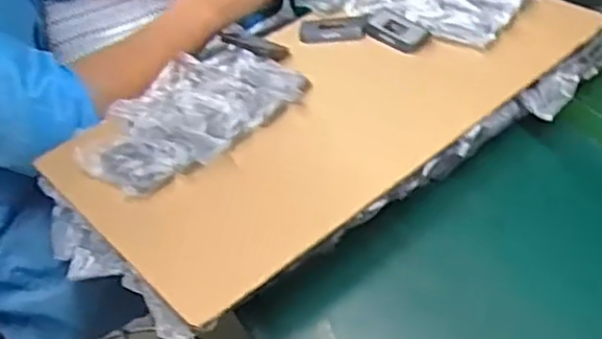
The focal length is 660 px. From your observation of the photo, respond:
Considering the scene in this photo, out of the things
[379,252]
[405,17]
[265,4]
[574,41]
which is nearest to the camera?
[379,252]

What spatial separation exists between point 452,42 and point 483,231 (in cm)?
22.7

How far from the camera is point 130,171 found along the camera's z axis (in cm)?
62.7

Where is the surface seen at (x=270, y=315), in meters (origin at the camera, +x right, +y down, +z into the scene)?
(-0.021, 0.114, 0.522)

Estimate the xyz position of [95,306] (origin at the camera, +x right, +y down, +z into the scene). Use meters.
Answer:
(-0.278, 0.196, 1.001)

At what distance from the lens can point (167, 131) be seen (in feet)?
2.12

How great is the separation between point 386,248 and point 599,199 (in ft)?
0.62

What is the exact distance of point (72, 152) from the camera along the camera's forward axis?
2.148 ft

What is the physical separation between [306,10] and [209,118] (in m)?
0.21

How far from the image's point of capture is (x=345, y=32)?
0.73 m

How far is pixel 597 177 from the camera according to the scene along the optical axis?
541 mm

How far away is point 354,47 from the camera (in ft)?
2.34

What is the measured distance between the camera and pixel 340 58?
70.6 centimetres

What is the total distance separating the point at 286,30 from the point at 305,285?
0.34 meters

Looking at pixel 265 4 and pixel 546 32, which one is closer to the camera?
pixel 546 32

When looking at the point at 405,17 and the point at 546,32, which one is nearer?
the point at 546,32

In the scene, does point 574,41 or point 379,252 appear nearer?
point 379,252

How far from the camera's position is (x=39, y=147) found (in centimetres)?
71.8

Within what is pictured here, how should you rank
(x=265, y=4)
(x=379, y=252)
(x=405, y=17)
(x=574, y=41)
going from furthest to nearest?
(x=265, y=4) > (x=405, y=17) > (x=574, y=41) > (x=379, y=252)

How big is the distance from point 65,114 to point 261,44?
202 millimetres

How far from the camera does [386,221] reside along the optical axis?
56.3 cm

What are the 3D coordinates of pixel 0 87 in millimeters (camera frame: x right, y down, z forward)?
(-266, -72, 703)

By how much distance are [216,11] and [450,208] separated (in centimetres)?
37.5
